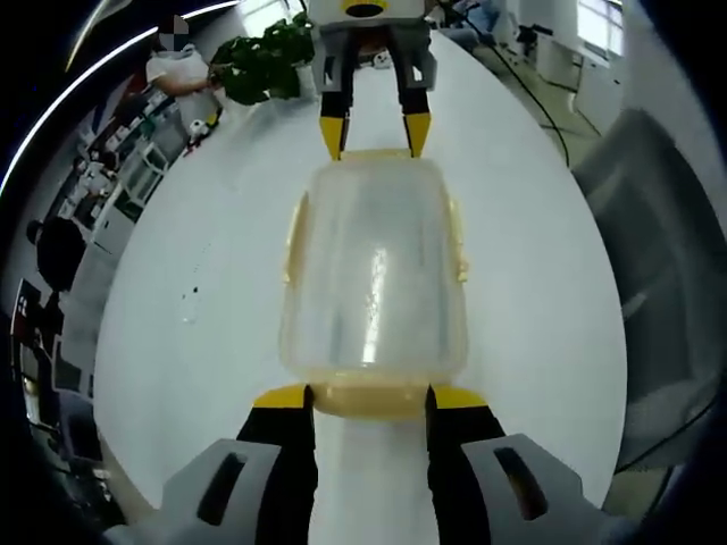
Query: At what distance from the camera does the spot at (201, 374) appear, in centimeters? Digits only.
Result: 24.1
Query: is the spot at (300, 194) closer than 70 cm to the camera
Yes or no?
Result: Yes
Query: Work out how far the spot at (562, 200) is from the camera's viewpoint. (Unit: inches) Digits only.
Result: 9.4
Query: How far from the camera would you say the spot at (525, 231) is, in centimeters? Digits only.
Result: 23.5
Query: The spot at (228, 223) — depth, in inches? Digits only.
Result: 13.9
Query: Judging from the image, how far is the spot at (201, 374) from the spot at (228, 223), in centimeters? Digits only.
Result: 24.6
